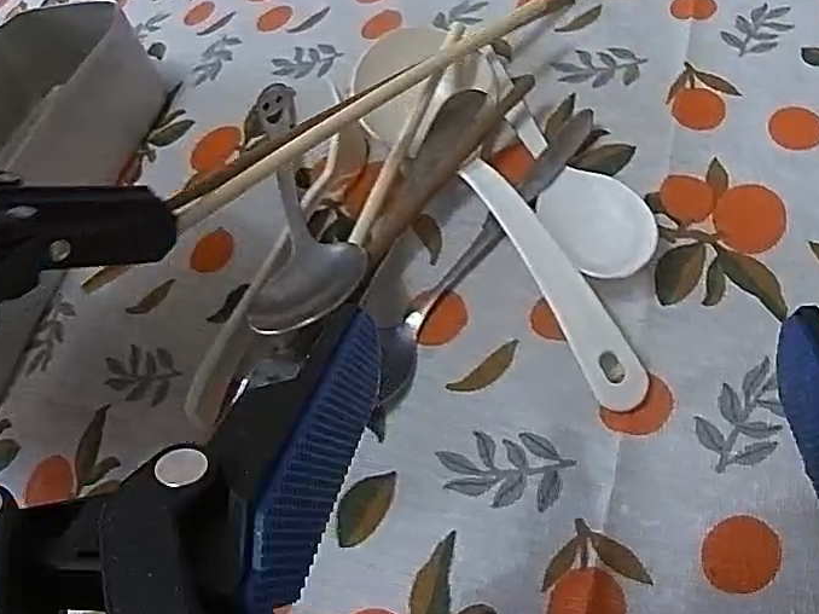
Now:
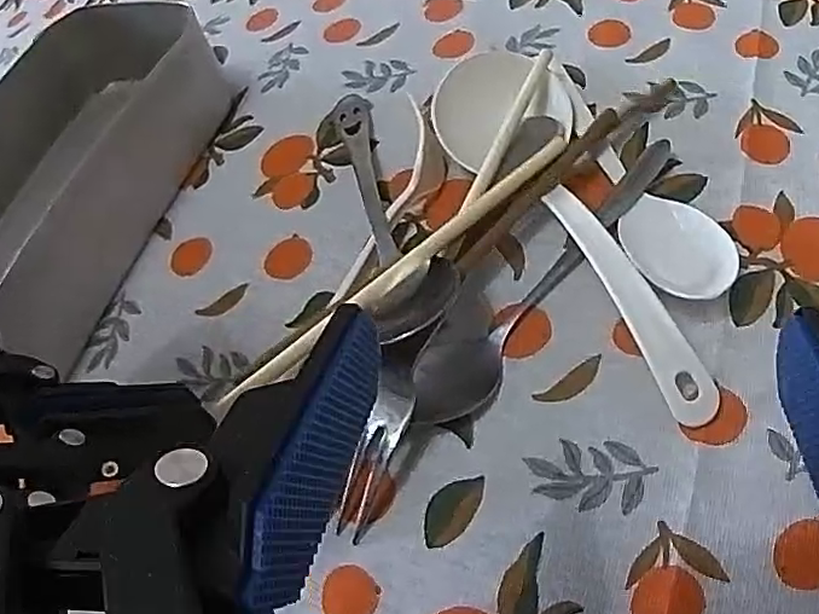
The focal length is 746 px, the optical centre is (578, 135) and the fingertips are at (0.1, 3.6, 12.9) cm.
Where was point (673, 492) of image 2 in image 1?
[591, 487]
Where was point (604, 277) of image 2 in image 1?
[526, 256]
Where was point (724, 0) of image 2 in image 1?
out of view
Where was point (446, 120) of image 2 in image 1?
[367, 101]
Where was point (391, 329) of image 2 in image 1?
[293, 317]
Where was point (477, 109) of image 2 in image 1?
[399, 88]
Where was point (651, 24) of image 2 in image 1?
out of view
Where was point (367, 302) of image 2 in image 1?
[276, 293]
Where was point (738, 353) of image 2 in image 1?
[664, 334]
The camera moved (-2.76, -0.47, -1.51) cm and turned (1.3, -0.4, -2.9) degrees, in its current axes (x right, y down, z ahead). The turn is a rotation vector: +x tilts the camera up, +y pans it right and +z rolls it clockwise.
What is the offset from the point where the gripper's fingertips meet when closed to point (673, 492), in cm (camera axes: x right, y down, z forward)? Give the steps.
Same point in image 1: (591, 487)
Lens distortion: too large to triangulate
Estimated depth ≈ 19.9 cm
Right of the camera ≈ 2.8 cm
Down from the camera ≈ 10.4 cm
Offset = (right, down, depth) − fingertips = (2.8, 10.4, 19.9) − (0.1, 3.6, 12.9) = (2.7, 6.8, 7.0) cm
Between the fingers? no
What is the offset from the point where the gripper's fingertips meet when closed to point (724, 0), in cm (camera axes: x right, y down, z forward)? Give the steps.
Same point in image 1: out of view, so can't triangulate
Estimated depth ≈ 36.5 cm
Right of the camera ≈ 7.3 cm
Down from the camera ≈ -6.8 cm
Offset = (right, down, depth) − fingertips = (7.3, -6.8, 36.5) − (0.1, 3.6, 12.9) = (7.2, -10.4, 23.6) cm
Between the fingers? no
